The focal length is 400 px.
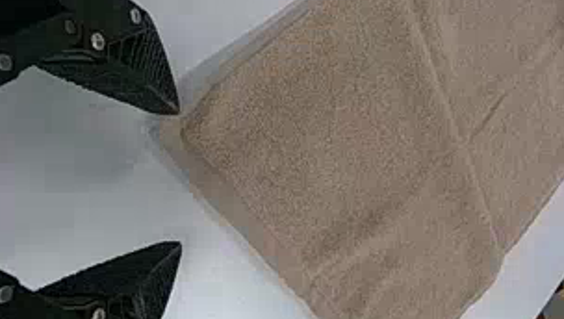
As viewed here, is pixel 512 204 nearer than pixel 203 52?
No

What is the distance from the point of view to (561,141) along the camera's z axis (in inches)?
16.39

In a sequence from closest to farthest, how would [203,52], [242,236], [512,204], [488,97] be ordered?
1. [203,52]
2. [242,236]
3. [488,97]
4. [512,204]

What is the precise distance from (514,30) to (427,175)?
0.159 meters

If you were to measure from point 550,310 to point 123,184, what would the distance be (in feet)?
8.852

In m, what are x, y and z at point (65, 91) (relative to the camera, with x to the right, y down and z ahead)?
(-0.098, -0.031, 0.197)

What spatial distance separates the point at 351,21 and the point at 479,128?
0.547ft

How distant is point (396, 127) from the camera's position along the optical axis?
11.55 inches

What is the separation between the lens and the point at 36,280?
20.5 centimetres

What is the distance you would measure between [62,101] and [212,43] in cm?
7.7

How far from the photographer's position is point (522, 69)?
0.359m

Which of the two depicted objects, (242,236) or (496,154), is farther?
(496,154)

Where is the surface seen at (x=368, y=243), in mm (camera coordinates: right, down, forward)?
(66, 64, 300)

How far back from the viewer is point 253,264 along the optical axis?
0.259 metres

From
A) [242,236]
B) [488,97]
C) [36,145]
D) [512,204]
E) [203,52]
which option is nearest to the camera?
[36,145]

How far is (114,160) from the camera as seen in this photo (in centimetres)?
21.0

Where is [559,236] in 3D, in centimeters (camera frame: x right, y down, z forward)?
(34.9, 9.7, 46.6)

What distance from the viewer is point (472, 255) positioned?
1.207 feet

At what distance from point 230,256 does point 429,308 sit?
207 millimetres

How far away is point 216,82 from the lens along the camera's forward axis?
0.226m

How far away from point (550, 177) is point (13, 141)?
1.563ft

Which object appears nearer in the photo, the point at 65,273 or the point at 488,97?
the point at 65,273

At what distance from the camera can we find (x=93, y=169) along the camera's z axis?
20.7 centimetres
